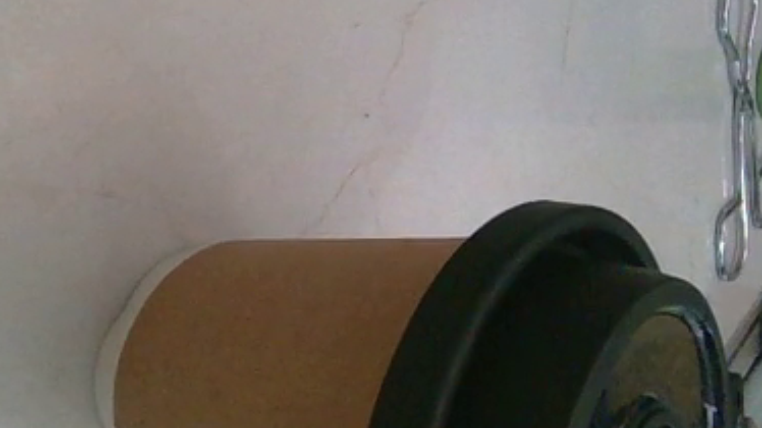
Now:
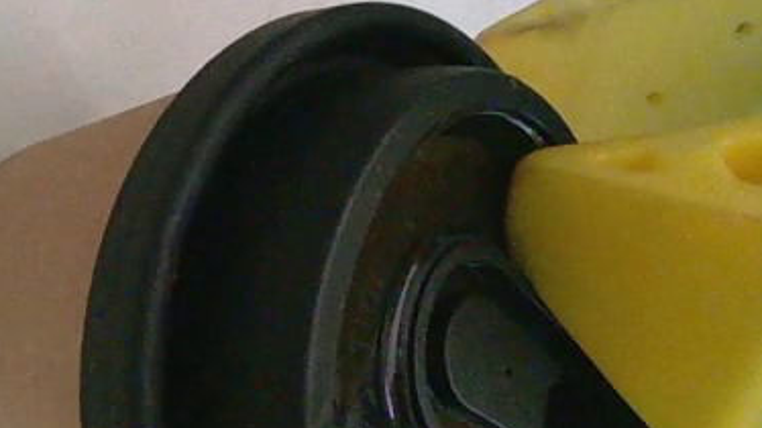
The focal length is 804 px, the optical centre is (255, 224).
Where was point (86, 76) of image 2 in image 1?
[235, 142]
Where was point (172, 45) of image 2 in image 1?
[302, 116]
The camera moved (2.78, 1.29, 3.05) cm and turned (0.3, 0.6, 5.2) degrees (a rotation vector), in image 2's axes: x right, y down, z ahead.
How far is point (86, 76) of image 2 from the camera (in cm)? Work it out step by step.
Match in image 1: (235, 142)
Lens distortion: small
Without the rotation = (235, 142) rotated by (-0.3, -0.6, -5.2) degrees = (219, 149)
Shift in x = 219 - 86 = 133 px
Pixels from centre = 219 - 255 = -36 px
Depth = (focal length · move right - pixels from centre · move ahead) / shift = (804 · 2.78 - (-36) · 3.05) / 133 = (2235.12 - (-109.8)) / 133 = 2344.92 / 133 = 17.6 cm
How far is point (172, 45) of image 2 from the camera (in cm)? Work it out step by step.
Match in image 1: (302, 116)
Lens distortion: small
Without the rotation = (302, 116) rotated by (-0.3, -0.6, -5.2) degrees = (284, 117)
Shift in x = 284 - 172 = 112 px
Pixels from centre = 284 - 255 = 29 px
Depth = (focal length · move right - pixels from centre · move ahead) / shift = (804 · 2.78 - 29 · 3.05) / 112 = (2235.12 - 88.45) / 112 = 2146.67 / 112 = 19.2 cm
